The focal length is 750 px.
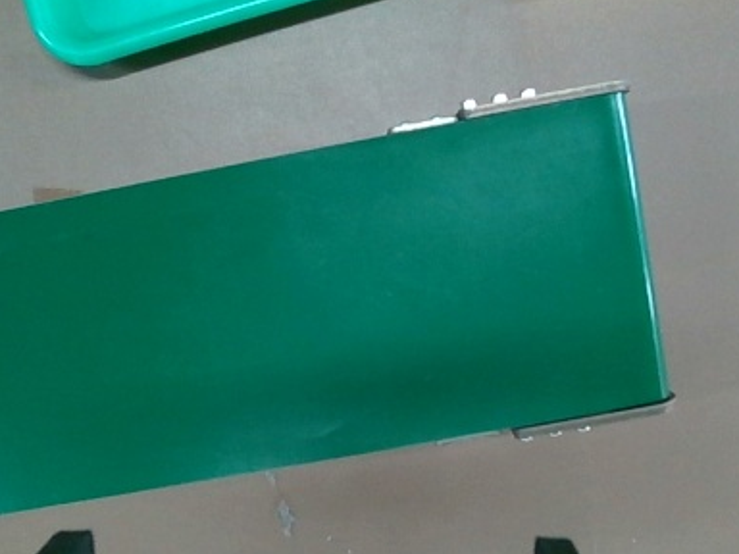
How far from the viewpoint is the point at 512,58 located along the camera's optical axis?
411mm

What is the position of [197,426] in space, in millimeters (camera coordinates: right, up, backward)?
(-84, -73, -362)

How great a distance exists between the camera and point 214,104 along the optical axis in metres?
0.419

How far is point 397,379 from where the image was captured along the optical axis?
1.176 feet

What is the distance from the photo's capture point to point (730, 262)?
16.46 inches

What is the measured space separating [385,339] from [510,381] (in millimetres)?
64

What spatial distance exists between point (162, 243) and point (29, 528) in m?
0.219

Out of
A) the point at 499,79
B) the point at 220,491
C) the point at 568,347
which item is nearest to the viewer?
the point at 568,347

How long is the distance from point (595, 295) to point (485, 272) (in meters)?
0.054

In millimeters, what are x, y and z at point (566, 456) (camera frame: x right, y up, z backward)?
(115, -105, -432)

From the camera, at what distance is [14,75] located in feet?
1.382

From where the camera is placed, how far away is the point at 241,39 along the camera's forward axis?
41.5 cm

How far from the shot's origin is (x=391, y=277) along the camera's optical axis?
354 mm

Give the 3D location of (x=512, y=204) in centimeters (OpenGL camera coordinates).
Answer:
(6.7, 3.4, -35.1)

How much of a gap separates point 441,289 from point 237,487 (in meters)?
0.185

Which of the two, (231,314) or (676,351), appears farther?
(676,351)

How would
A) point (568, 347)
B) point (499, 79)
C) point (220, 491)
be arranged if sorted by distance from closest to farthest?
1. point (568, 347)
2. point (499, 79)
3. point (220, 491)

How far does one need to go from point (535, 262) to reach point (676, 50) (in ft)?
0.517

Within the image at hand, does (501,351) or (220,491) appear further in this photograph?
(220,491)

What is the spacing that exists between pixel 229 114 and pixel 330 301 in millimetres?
135

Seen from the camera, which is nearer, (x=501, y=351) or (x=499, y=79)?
(x=501, y=351)

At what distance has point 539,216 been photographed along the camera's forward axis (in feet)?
1.152

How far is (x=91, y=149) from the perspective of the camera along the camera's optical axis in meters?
0.424
